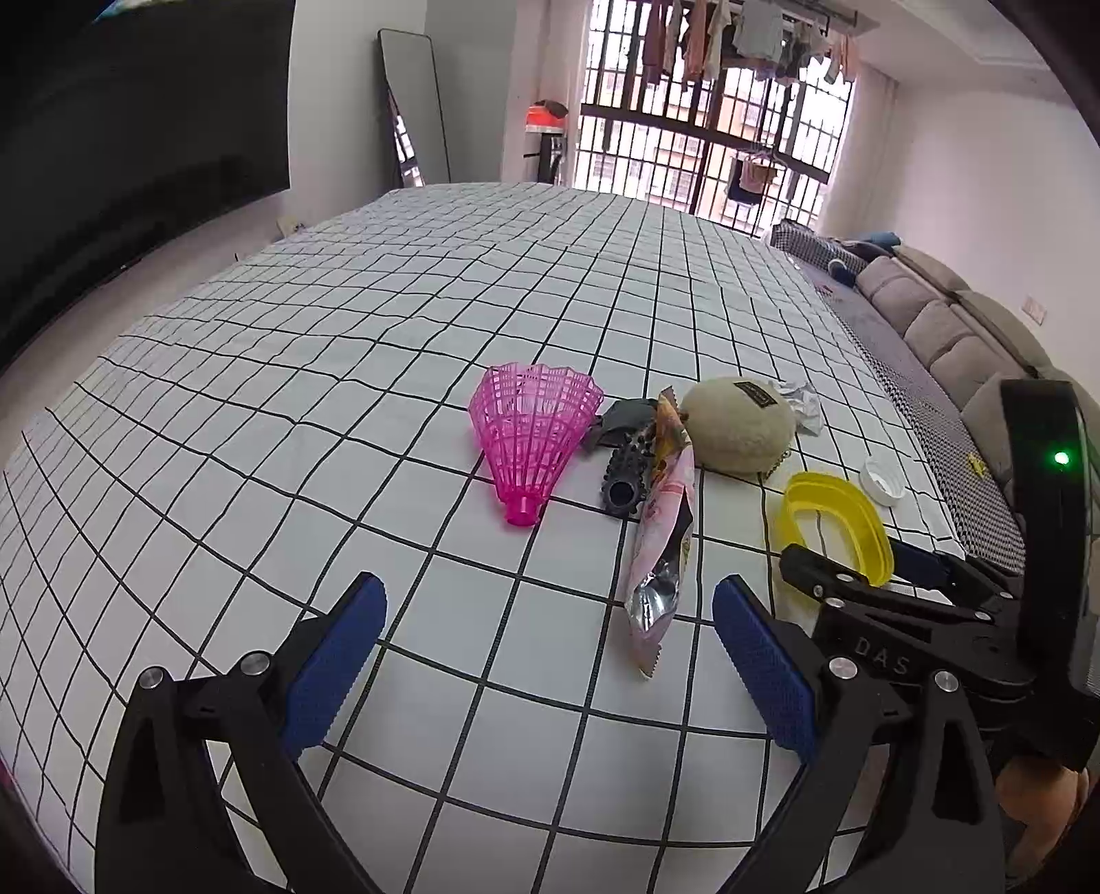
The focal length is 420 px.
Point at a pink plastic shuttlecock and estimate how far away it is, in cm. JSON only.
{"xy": [533, 414], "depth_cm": 18.9}
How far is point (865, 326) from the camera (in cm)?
143.4
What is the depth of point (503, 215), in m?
0.60
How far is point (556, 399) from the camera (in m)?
0.19
